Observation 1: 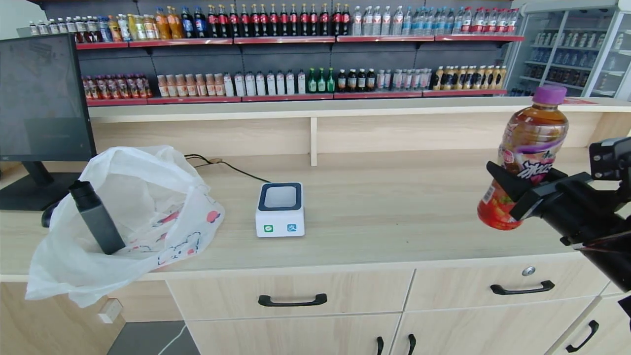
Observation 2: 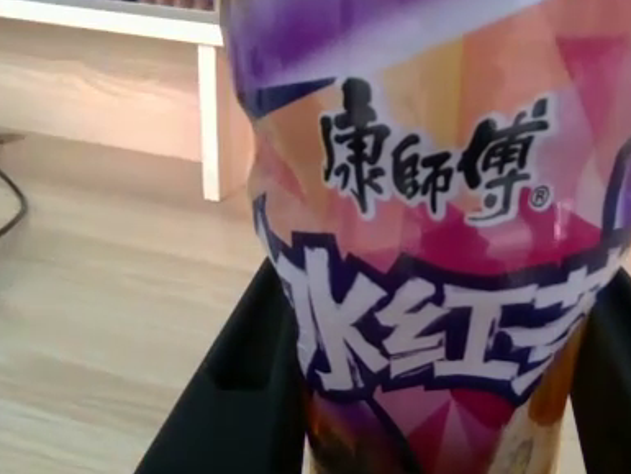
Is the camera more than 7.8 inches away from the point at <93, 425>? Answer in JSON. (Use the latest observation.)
{"estimate": true}
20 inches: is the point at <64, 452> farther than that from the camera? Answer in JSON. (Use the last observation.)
{"estimate": false}
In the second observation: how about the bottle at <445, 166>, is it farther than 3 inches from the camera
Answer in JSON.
{"estimate": false}
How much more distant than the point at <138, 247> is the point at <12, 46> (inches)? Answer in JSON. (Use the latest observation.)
{"estimate_in": 8.8}
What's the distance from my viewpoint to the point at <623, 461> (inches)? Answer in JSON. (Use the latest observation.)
{"estimate_in": 2.8}
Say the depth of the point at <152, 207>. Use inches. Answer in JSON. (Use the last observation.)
{"estimate_in": 22.3}
